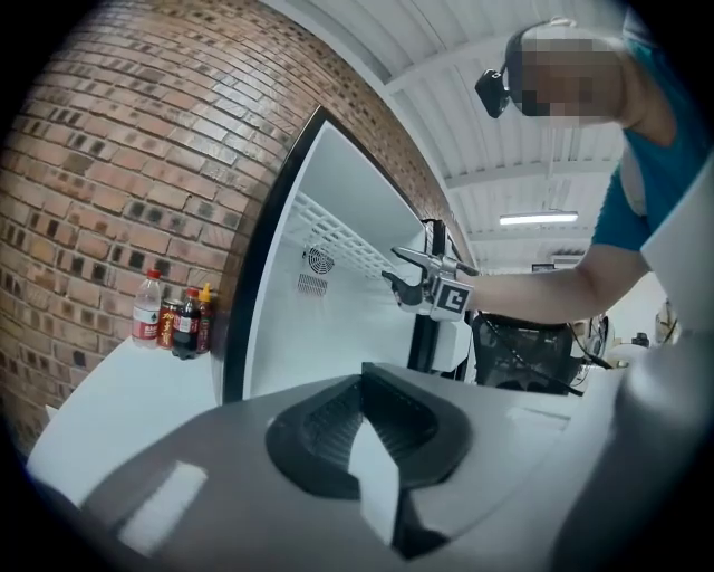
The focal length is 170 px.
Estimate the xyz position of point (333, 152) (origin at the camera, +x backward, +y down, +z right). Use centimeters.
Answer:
(-23.7, -22.1, -4.3)

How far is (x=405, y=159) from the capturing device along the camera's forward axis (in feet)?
3.541

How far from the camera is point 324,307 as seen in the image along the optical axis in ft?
1.468

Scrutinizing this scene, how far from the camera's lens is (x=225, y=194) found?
14.46 inches

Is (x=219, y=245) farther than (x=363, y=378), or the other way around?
(x=219, y=245)

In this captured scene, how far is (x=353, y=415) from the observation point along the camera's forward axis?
91 millimetres

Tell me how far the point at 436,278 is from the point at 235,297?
0.275 meters

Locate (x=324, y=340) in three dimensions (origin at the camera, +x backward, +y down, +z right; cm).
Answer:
(-44.8, 15.2, -9.6)

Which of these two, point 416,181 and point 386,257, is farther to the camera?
point 416,181

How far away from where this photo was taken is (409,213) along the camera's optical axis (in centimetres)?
38.9

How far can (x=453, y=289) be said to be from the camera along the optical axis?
0.242 metres

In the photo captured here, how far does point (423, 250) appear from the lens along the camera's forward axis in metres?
0.439

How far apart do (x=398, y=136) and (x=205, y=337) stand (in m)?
1.579

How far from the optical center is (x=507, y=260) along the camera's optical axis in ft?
12.223

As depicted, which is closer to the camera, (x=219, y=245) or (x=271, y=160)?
(x=219, y=245)

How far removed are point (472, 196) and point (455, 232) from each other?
2.543 feet

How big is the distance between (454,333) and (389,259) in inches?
10.81
